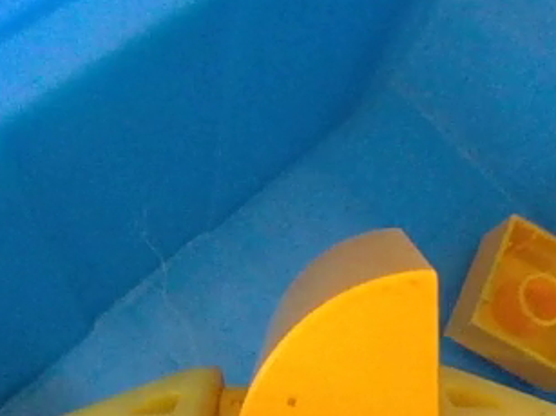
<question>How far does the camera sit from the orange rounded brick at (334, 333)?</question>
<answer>6.9 centimetres</answer>
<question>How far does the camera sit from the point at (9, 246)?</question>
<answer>10.5 centimetres</answer>
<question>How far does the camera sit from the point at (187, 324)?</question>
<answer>18.3 centimetres</answer>
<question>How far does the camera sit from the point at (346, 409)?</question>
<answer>7.0 centimetres</answer>
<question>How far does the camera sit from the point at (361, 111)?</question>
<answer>20.6 centimetres</answer>
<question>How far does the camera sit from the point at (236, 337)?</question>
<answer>18.4 centimetres</answer>
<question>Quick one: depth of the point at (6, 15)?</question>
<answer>8.3 centimetres</answer>
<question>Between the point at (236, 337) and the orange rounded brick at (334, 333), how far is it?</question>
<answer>11.8 centimetres</answer>
